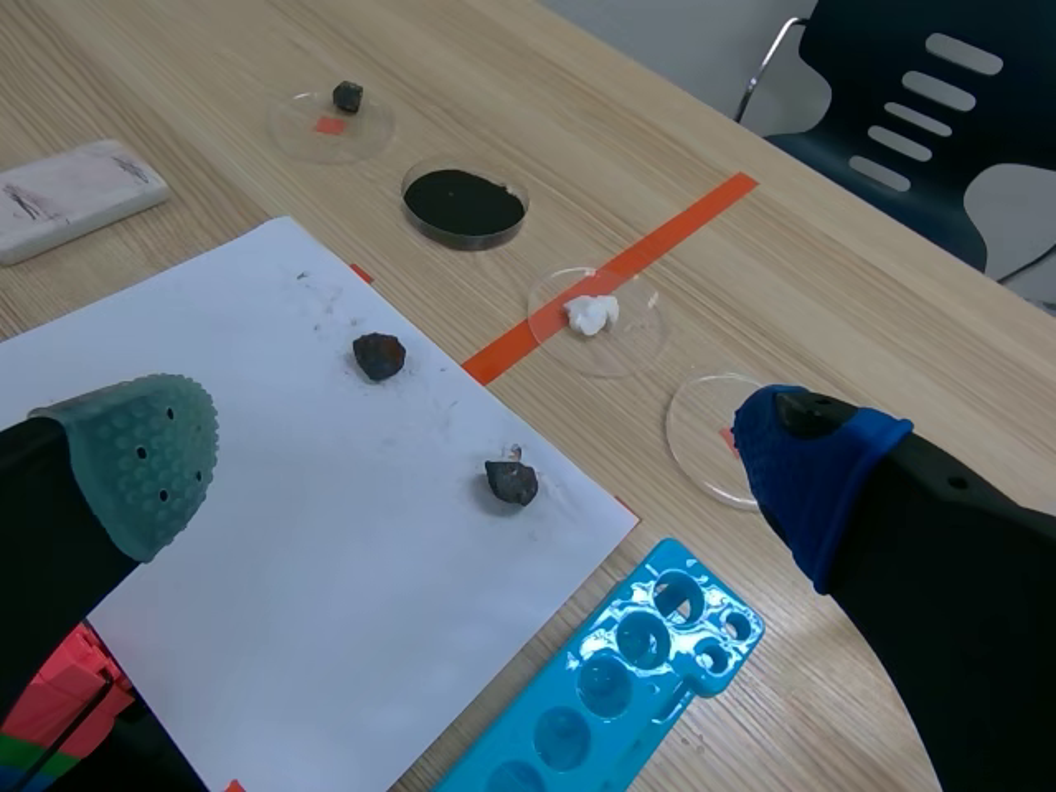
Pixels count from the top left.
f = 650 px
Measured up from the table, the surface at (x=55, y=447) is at 8.9 in.
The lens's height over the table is 11.9 in.
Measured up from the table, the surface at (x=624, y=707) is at 2.8 in.
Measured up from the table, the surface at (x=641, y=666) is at 2.8 in.
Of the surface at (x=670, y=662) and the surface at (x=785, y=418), the surface at (x=785, y=418) is higher.
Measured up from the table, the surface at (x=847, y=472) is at 9.2 in.
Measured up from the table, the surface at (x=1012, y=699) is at 9.4 in.
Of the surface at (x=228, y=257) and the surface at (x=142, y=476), the surface at (x=228, y=257) is lower.
